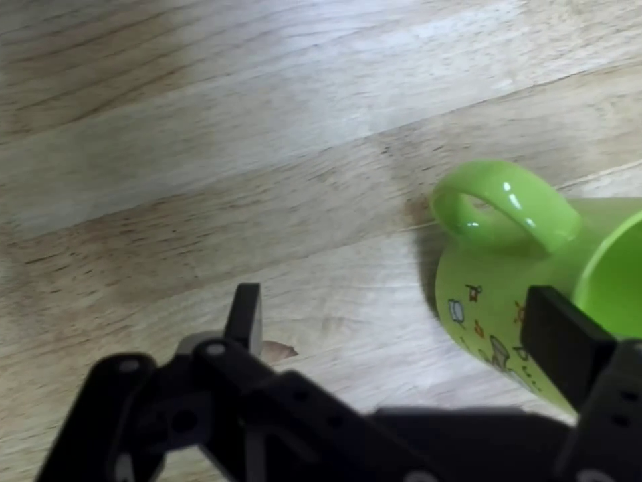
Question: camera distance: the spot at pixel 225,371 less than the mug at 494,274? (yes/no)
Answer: yes

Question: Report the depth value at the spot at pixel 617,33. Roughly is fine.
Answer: Roughly 25 centimetres from the viewpoint.

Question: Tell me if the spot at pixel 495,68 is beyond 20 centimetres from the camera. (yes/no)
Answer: yes

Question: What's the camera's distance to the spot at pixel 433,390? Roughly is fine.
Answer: The camera is 27 centimetres from the spot at pixel 433,390.

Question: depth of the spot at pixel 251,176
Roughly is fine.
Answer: Somewhere near 26 centimetres.

